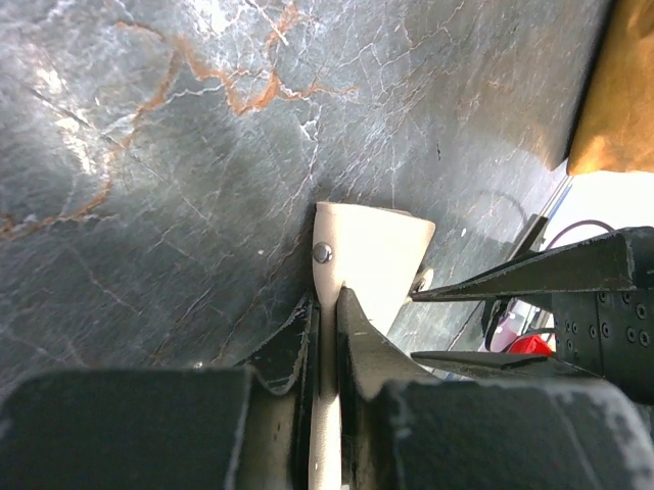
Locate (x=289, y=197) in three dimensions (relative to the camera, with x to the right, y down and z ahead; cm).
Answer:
(-1.3, -1.5, 12.2)

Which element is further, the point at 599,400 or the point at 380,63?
the point at 380,63

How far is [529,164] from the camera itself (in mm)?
377

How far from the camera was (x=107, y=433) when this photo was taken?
1.20 inches

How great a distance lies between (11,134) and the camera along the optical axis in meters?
0.063

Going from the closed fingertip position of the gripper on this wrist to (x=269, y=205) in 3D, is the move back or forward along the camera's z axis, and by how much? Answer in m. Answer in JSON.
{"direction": "back", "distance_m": 0.033}

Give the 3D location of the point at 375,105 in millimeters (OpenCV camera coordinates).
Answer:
(15, -49, 140)

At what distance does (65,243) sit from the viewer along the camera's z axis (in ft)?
0.247

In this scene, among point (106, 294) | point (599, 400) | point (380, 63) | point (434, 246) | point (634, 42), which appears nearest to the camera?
point (599, 400)

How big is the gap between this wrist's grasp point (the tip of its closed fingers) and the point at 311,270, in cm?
1.3

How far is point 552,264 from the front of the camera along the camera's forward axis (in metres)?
0.166

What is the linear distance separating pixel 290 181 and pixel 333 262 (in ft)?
0.100

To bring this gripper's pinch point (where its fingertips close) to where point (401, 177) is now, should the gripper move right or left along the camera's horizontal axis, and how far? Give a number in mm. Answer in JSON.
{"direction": "right", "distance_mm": 32}

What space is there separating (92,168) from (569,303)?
0.214 metres

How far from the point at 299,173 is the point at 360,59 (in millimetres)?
40

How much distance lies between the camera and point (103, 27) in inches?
2.65

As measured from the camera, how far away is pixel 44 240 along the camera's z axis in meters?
0.072

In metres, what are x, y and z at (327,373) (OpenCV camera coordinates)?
(-0.002, 0.041, 0.128)

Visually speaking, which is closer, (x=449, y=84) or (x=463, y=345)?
(x=449, y=84)

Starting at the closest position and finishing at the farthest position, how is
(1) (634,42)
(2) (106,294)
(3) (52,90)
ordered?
1. (3) (52,90)
2. (2) (106,294)
3. (1) (634,42)

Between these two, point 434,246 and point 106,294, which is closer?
point 106,294

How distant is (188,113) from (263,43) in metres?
0.026

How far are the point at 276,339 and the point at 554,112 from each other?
1.286ft

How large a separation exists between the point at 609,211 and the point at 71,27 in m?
0.852

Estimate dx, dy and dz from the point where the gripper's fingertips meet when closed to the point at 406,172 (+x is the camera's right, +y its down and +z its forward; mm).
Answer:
(34, -53, 28)

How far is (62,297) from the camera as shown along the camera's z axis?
0.079m

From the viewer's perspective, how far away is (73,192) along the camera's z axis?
7.3cm
